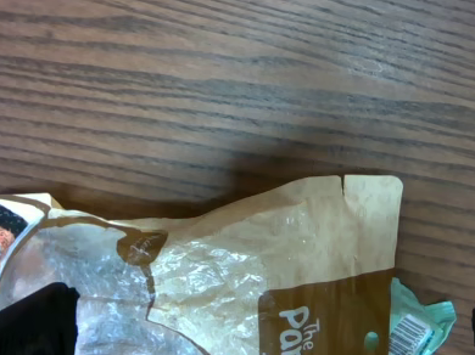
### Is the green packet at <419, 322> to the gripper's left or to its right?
right

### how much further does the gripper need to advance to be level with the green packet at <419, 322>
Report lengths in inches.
2.6 inches

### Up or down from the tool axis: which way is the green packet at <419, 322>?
down

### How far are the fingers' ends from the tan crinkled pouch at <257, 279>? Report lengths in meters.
0.063 meters

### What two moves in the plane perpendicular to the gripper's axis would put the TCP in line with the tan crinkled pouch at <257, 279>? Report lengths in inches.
left: 0.4 inches; down: 1.4 inches

